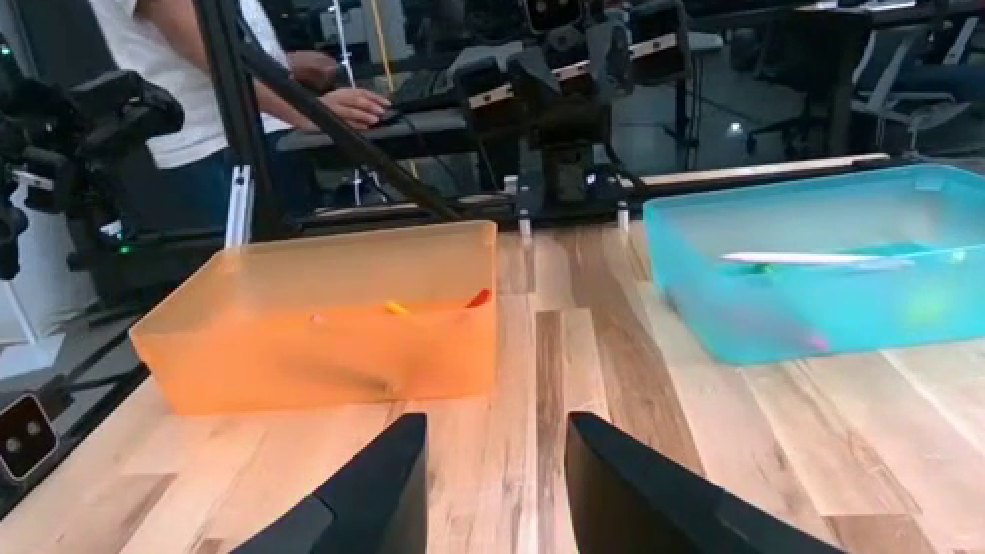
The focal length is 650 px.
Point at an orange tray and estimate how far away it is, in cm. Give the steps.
Position in the image: (380, 334)
Edges: (129, 332), (496, 307)
Size in pixels = √((496 − 129)² + (332 − 307)²) = 368 px
Physical size ≈ 24.6 cm
Distance = focal length × physical size ÷ size in pixels = 650 × 24.6 ÷ 368 = 43.5 cm
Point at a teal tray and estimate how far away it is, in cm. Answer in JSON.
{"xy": [968, 231], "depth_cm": 50.6}
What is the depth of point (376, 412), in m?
0.433
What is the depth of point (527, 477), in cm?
35.6
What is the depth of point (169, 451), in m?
0.421
